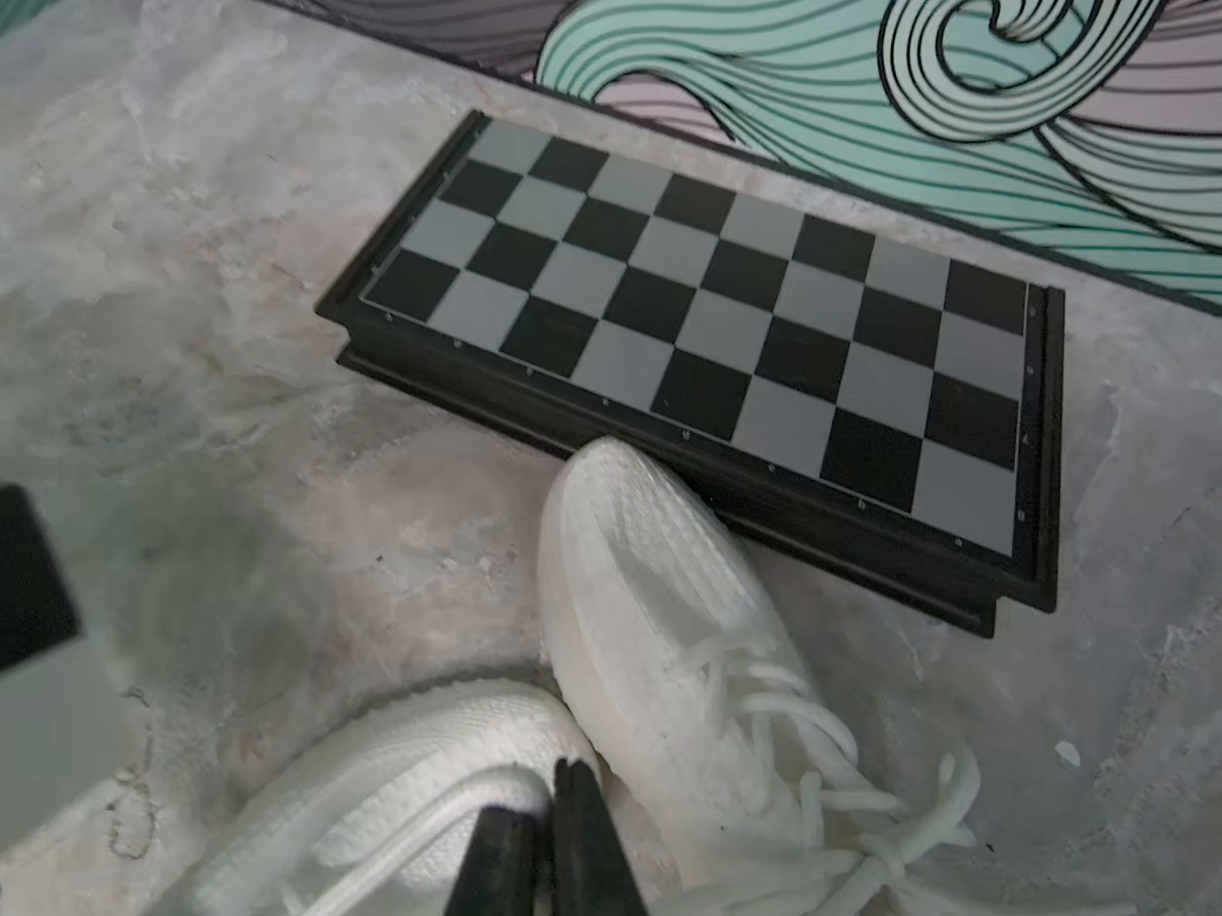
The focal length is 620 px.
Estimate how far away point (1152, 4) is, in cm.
29.6
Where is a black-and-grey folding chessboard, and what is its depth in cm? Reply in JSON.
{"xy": [572, 292], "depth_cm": 29.4}
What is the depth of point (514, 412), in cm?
29.4
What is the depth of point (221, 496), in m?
0.300
